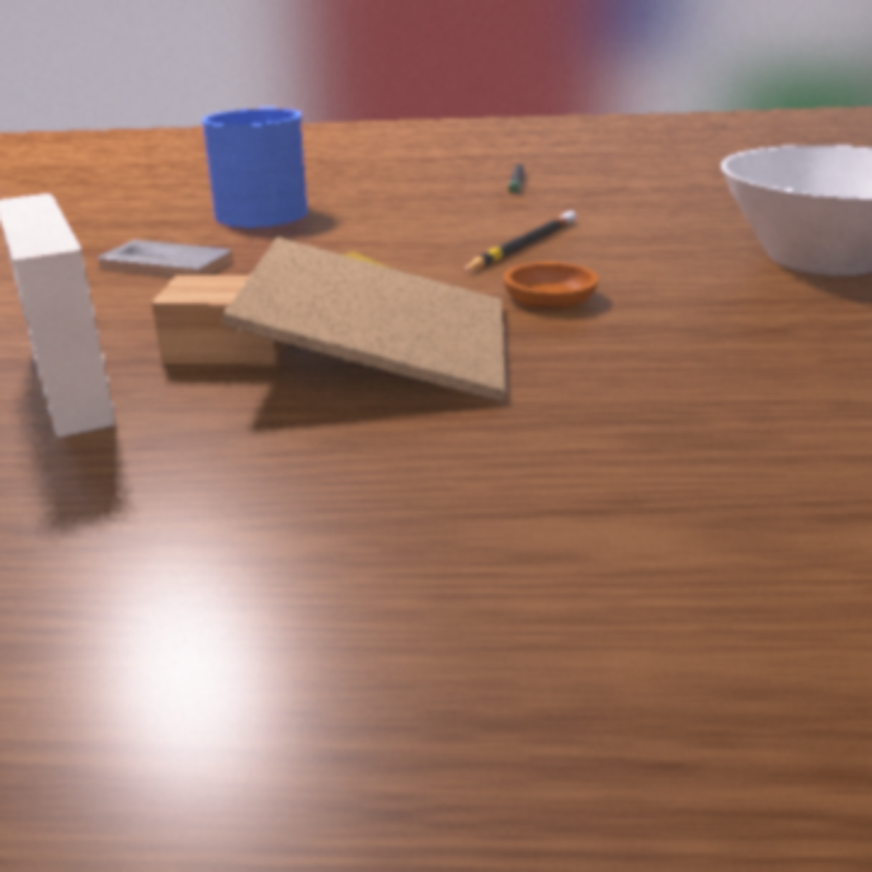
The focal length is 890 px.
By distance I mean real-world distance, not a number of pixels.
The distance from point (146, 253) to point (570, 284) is 11.9 in.
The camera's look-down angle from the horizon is 29°.
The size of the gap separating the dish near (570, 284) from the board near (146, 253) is 7.8 in.
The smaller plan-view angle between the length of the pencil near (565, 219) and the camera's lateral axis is 55°.
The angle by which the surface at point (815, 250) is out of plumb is 36°.
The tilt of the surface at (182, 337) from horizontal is 90°.
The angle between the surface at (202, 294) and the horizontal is 2°.
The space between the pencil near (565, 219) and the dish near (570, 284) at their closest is 1.5 in.
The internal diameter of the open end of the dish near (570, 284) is 1.9 in.
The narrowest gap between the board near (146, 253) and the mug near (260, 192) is 3.1 in.
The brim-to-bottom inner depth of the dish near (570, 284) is 0.4 in.
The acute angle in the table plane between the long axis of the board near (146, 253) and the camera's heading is 70°.
